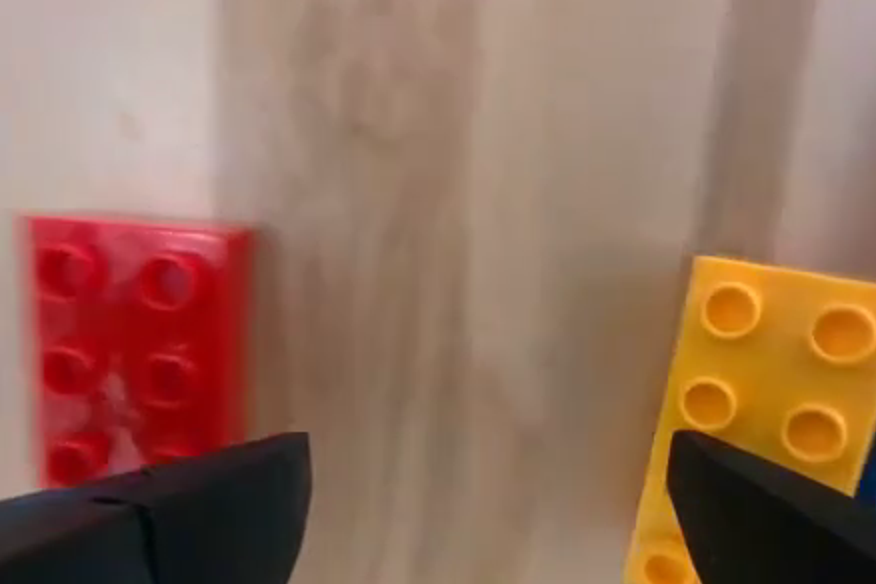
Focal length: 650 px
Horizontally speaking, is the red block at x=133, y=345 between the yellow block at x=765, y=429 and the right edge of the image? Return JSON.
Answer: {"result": "no"}
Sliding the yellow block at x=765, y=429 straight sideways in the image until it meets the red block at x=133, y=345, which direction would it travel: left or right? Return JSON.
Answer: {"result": "left"}
